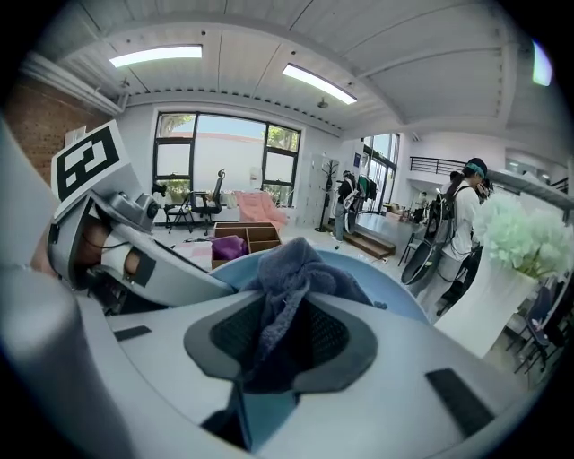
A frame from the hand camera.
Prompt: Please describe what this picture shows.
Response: The picture shows a wide-angle view from a gripper holding a dark blue-grey cloth in a bright room with large windows, assorted furniture, white artificial-looking flowers and people in the background.

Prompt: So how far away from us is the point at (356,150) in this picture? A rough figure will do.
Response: 369 centimetres

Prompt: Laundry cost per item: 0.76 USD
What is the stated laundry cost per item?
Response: The stated laundry cost per item is 0.76 USD.

